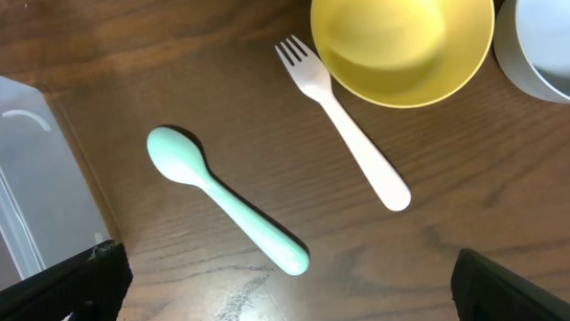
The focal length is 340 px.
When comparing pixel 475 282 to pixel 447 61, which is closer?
pixel 475 282

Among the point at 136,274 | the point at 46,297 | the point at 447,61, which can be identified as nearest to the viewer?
the point at 46,297

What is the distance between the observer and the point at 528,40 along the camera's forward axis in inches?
10.13

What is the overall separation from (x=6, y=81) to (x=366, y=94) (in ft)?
0.847

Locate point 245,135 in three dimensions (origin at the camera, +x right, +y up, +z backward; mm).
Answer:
(-31, 20, -265)

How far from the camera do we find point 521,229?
0.264 meters

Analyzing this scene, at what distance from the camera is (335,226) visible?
0.266 meters

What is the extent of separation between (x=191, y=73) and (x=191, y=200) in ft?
0.325

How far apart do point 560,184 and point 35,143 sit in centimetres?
39.2

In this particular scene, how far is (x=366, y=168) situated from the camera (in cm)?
26.0

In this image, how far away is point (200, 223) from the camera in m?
0.267

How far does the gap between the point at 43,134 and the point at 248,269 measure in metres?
0.183

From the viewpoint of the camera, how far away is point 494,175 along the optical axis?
263 millimetres

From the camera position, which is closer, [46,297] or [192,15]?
[46,297]

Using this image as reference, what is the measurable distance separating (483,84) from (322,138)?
5.24 inches

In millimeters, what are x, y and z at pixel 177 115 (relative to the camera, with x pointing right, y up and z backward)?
(-84, 35, -265)

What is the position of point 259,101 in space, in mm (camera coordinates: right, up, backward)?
(-20, 46, -264)

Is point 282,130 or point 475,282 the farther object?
point 282,130

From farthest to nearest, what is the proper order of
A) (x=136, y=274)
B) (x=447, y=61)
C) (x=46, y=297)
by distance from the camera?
(x=136, y=274), (x=447, y=61), (x=46, y=297)

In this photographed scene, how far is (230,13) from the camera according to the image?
10.33 inches

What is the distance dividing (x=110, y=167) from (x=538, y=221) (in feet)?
1.108

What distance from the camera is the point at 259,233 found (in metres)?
0.263

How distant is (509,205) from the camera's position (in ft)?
0.866
